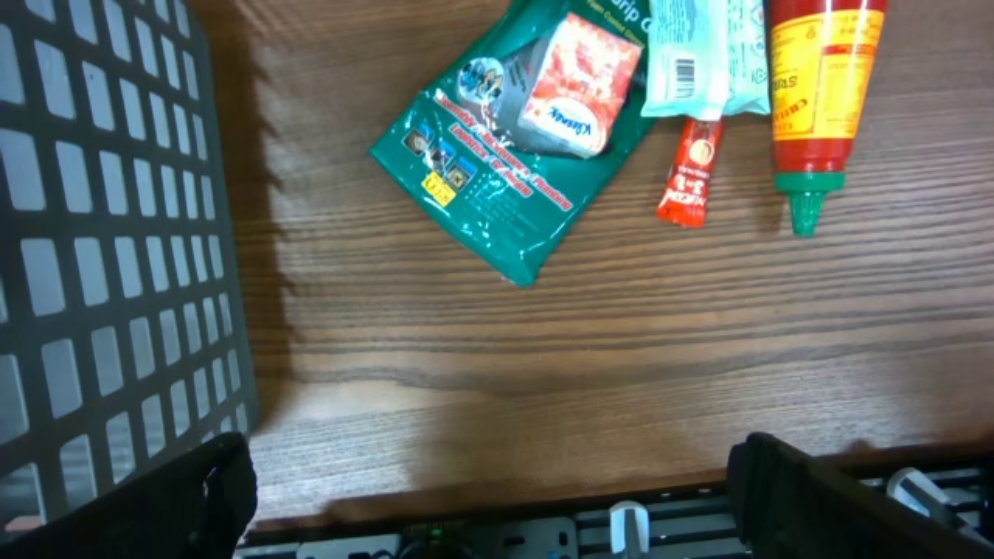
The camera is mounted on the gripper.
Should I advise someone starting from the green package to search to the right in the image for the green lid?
yes
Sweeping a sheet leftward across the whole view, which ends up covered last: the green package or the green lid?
the green package
